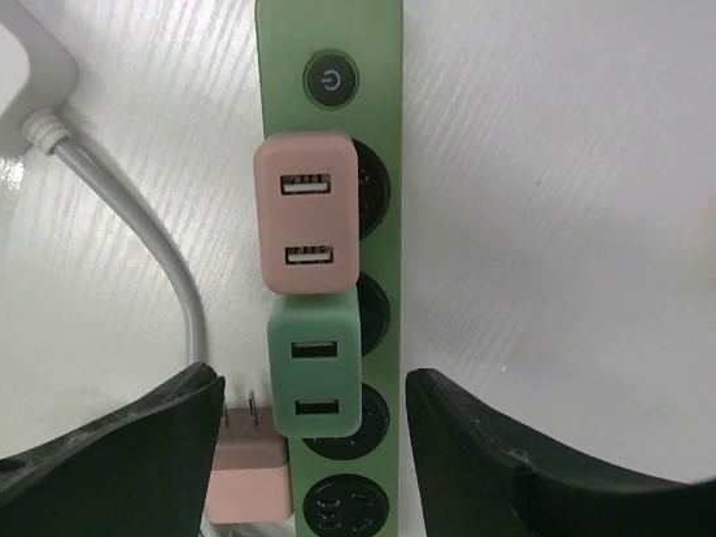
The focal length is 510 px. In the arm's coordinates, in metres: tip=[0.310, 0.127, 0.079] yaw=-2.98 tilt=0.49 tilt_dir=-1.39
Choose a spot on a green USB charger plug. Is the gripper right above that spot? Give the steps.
Green USB charger plug: pixel (314, 331)
Spot straight below the gripper: (312, 371)
Offset right in the picture: about 0.000 m
Offset up in the picture: about 0.014 m
Picture right, in the arm's axes = (cos(yaw), sin(yaw)) = (cos(-2.98), sin(-2.98)) = (-0.987, -0.161)
Picture up, in the arm's axes = (-sin(yaw), cos(yaw)) = (0.161, -0.987)
Move = offset right * picture right + offset up * picture up = 0.000 * (-0.987, -0.161) + 0.014 * (0.161, -0.987) = (0.002, -0.014) m
Target = tip + move = (0.310, 0.127) + (0.002, -0.014) = (0.312, 0.113) m
Length of the move = sqrt(0.002^2 + (-0.014)^2) = 0.014 m
Lined up (within 0.02 m)? 0.014 < 0.02, so yes
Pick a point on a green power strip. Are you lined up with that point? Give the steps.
Green power strip: pixel (328, 52)
Spot straight below the gripper: (312, 371)
Offset right in the picture: about 0.003 m
Offset up in the picture: about 0.088 m
Picture right, in the arm's axes = (cos(yaw), sin(yaw)) = (cos(-2.98), sin(-2.98)) = (-0.987, -0.161)
Picture up, in the arm's axes = (-sin(yaw), cos(yaw)) = (0.161, -0.987)
Move = offset right * picture right + offset up * picture up = 0.003 * (-0.987, -0.161) + 0.088 * (0.161, -0.987) = (0.011, -0.087) m
Target = tip + move = (0.310, 0.127) + (0.011, -0.087) = (0.321, 0.040) m
Length of the move = sqrt(0.011^2 + (-0.087)^2) = 0.088 m
Lined up (within 0.02 m)? 0.088 >= 0.02, so no
